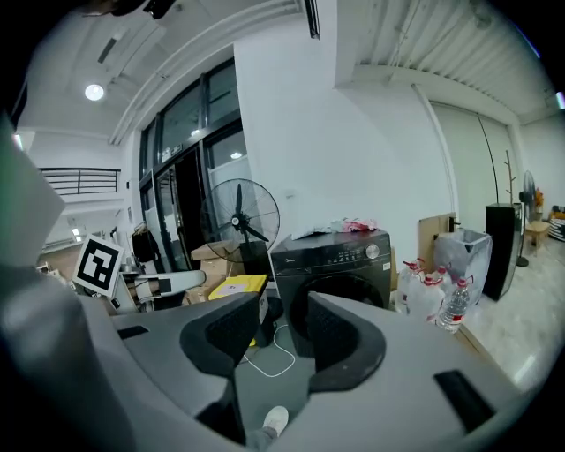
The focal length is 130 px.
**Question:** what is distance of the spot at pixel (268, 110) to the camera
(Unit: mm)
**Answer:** Roughly 1213mm.

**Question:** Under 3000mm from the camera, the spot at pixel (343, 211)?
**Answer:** yep

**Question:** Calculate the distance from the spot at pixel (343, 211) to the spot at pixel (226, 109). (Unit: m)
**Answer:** I get 2.452m.

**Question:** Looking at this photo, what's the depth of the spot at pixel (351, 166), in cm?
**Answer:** 112.8cm or so.

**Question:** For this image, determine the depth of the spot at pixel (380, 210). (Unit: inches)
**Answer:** 44.1in, roughly.

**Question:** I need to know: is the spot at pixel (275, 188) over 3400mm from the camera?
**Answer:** nope

